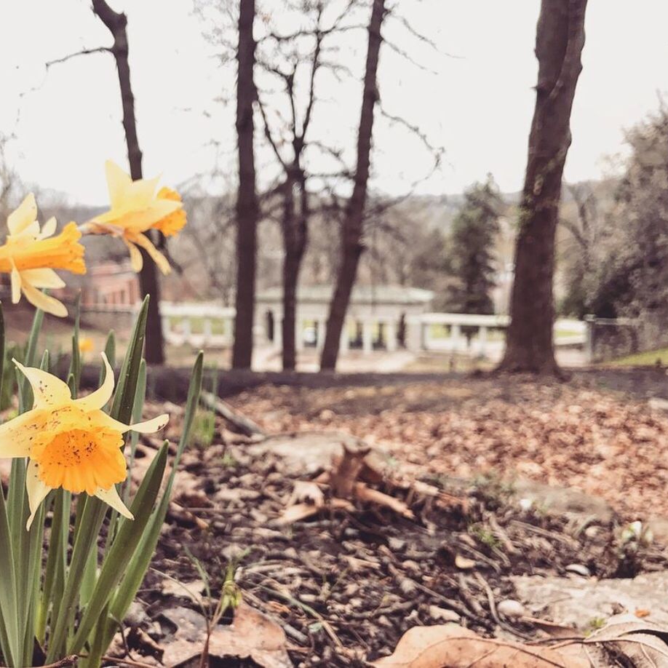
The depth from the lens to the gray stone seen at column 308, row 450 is 1.7 metres.
